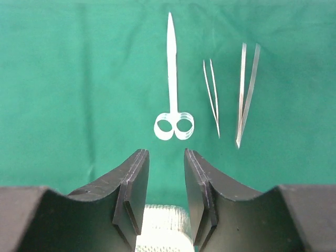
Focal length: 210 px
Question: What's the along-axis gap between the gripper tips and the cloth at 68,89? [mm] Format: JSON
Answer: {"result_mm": 151}

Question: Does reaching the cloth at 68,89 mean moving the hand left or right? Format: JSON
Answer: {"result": "left"}

